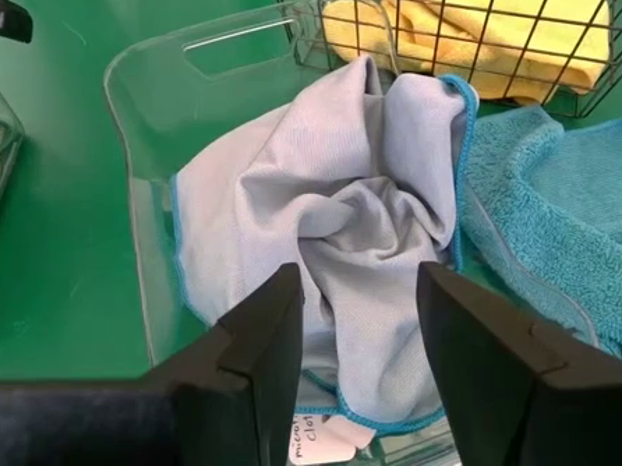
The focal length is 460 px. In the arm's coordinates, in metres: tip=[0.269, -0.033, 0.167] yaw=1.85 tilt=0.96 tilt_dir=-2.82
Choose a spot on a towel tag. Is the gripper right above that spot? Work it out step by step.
Towel tag: pixel (314, 436)
Spot straight below the gripper: (356, 409)
Error right in the image ≈ -0.023 m
Error up in the image ≈ -0.006 m
Image right, in the arm's axes = (cos(yaw), sin(yaw)) = (cos(1.85), sin(1.85)) = (-0.276, 0.961)
Image up, in the arm's axes = (-sin(yaw), cos(yaw)) = (-0.961, -0.276)
Move = error right * image right + error up * image up = -0.023 * (-0.276, 0.961) + (-0.006) * (-0.961, -0.276) = (0.012, -0.020) m
New position = tip + move = (0.269, -0.033) + (0.012, -0.020) = (0.281, -0.053) m
Distance to move = sqrt(0.012^2 + (-0.020)^2) = 0.023 m
Lined up (within 0.02 m)? 0.023 >= 0.02, so no
